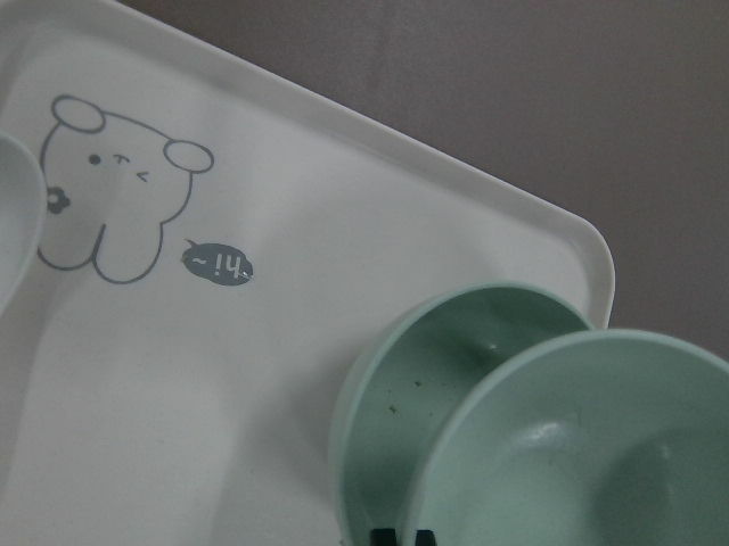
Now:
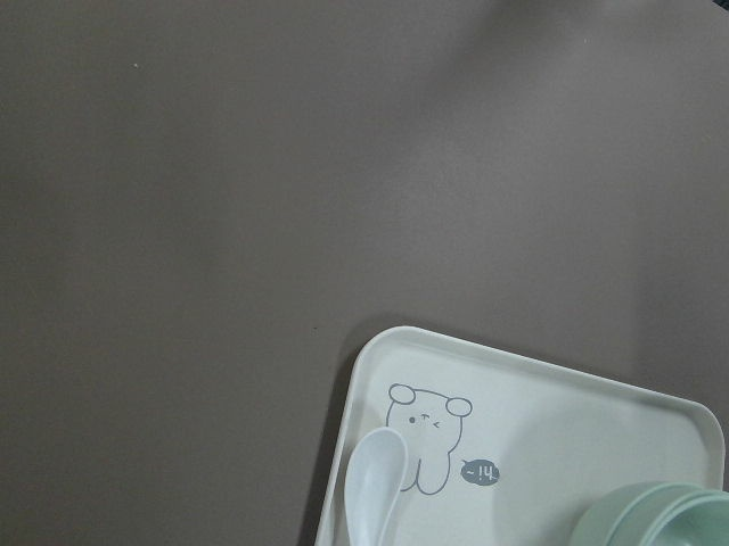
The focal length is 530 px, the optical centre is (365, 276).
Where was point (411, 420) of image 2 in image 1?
[93, 159]
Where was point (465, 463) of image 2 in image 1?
[191, 245]
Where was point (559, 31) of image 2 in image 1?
out of view
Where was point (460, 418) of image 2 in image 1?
[190, 174]
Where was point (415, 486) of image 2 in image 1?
[89, 265]
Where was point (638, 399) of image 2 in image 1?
[501, 207]
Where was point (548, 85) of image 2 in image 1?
out of view
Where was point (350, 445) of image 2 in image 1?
out of view
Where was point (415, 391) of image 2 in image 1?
[105, 115]
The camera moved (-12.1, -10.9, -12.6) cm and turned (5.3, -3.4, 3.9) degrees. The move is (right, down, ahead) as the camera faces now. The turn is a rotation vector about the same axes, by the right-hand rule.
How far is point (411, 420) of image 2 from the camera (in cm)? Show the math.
Same point in image 1: (93, 159)
Lens distortion: small
Without the rotation = (93, 159) rotated by (-5.3, 3.4, -3.9) degrees = (130, 229)
Disparity in x = 130 - 411 = -281 px
Pixels from centre = 130 - 365 = -235 px
Depth = (focal length × move right - pixels from centre × move ahead) / disparity = (530 × (-12.1) - (-235) × (-12.6)) / (-281) = (-6413 - 2961) / (-281) = -9374 / (-281) = 33.4 cm
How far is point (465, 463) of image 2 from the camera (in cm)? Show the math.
Same point in image 1: (191, 245)
Lens distortion: small
Without the rotation = (191, 245) rotated by (-5.3, 3.4, -3.9) degrees = (225, 305)
Disparity in x = 225 - 465 = -240 px
Pixels from centre = 225 - 365 = -140 px
Depth = (focal length × move right - pixels from centre × move ahead) / disparity = (530 × (-12.1) - (-140) × (-12.6)) / (-240) = (-6413 - 1764) / (-240) = -8177 / (-240) = 34.1 cm
